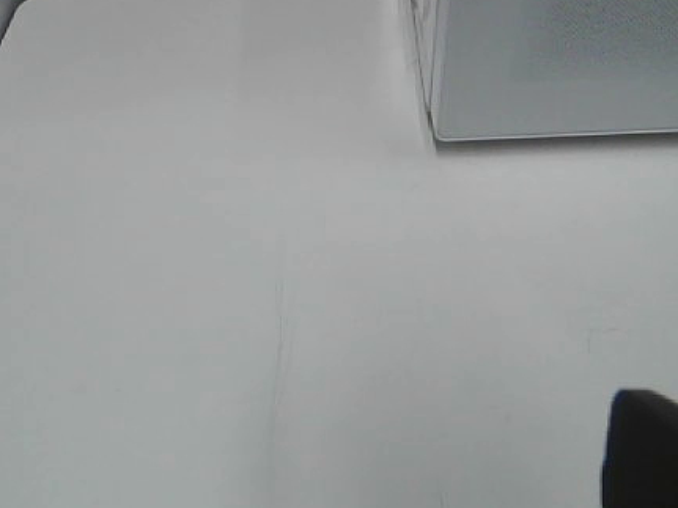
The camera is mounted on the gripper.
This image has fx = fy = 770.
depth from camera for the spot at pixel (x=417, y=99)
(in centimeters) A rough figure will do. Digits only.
59
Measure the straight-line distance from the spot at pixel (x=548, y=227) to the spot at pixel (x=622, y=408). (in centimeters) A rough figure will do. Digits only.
39
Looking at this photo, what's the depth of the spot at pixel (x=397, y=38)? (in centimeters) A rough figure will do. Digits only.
65
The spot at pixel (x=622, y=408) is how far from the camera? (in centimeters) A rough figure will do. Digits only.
12
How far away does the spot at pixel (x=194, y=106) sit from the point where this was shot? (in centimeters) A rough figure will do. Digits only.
60
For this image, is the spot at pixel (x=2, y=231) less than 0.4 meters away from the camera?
No
